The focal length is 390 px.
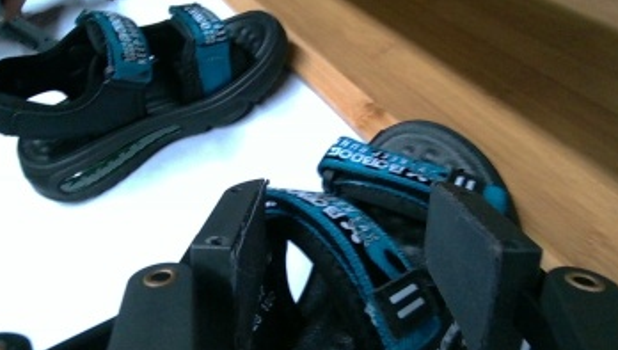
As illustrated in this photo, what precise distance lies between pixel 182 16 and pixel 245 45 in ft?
0.144

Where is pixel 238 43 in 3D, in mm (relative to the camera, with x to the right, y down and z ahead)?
(-47, -88, 261)

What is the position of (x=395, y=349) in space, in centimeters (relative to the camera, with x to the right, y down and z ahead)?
(2.0, 4.1, 9.1)

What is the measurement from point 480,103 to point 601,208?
0.266 feet

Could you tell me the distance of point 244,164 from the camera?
0.238 m

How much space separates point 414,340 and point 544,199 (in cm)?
12.5

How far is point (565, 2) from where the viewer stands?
0.255m

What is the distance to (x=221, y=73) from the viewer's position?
0.783 feet

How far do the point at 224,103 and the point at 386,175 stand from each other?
0.434ft

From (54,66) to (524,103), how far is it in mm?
280

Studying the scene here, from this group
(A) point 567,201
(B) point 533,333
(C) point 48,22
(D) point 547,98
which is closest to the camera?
(B) point 533,333

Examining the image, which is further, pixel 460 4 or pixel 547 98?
pixel 460 4

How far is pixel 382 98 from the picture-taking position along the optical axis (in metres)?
0.238

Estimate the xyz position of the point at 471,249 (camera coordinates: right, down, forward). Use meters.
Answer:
(0.032, 0.015, 0.076)

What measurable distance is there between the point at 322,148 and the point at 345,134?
17 mm

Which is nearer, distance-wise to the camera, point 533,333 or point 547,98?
point 533,333

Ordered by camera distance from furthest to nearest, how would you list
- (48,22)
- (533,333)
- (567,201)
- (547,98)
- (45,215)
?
(48,22) > (45,215) > (547,98) > (567,201) > (533,333)

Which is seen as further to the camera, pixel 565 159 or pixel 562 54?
pixel 562 54

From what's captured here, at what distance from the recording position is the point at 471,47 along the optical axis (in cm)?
24.9

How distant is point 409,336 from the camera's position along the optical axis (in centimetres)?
9.1

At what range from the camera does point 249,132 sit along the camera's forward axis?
0.829 ft

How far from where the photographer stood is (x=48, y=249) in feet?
0.767

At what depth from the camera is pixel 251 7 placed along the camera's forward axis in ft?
1.069
